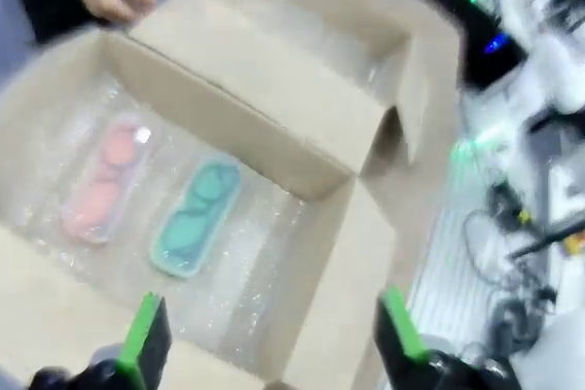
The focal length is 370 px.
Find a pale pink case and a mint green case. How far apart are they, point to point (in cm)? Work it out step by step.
Pale pink case: pixel (104, 180), depth ≈ 43.0 cm
Mint green case: pixel (195, 214), depth ≈ 43.0 cm
Gap in the image plane ≈ 12.2 cm
Depth gap = 43.0 - 43.0 = 0.0 cm
Total distance = √(gap in the image plane² + depth gap²) = √(12.2² + 0.0²) = 12.2 cm
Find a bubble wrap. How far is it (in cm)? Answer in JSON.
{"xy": [236, 255], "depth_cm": 45.5}
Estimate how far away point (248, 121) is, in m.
0.447
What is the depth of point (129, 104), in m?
0.480
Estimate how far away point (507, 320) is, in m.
0.694
